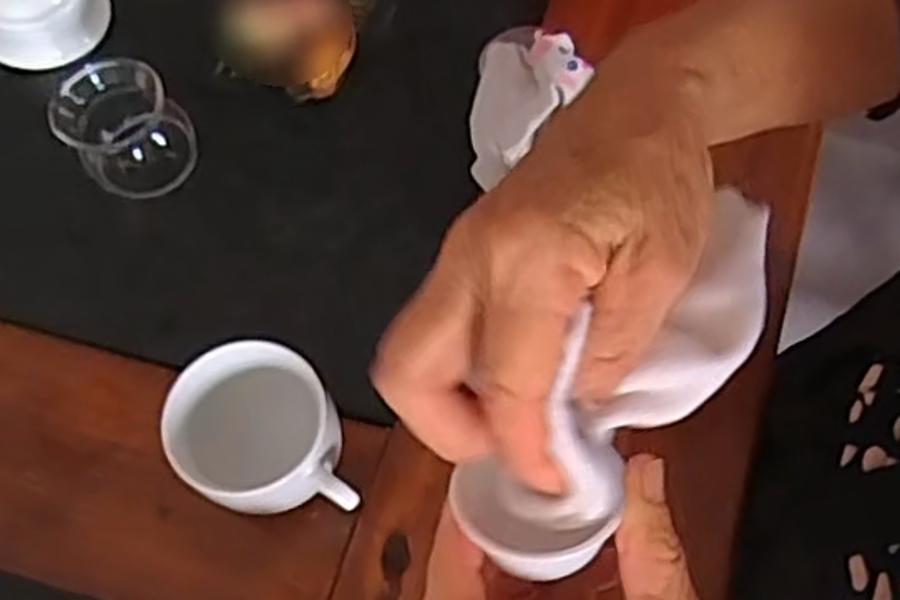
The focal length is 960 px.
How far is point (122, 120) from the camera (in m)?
0.54
